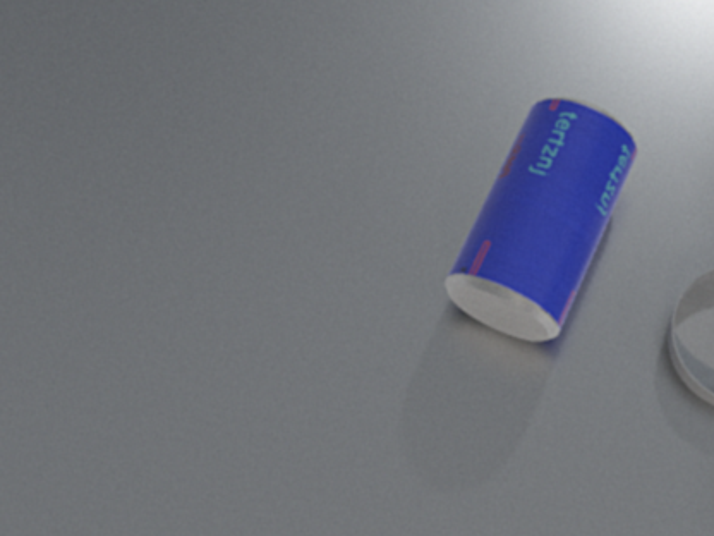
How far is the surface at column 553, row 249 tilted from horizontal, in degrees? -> 28
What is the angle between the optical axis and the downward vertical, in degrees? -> 21
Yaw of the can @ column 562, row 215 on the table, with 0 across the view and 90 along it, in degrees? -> 63
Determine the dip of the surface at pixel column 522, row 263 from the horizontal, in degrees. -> 7
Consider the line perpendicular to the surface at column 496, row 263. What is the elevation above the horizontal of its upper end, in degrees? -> 76
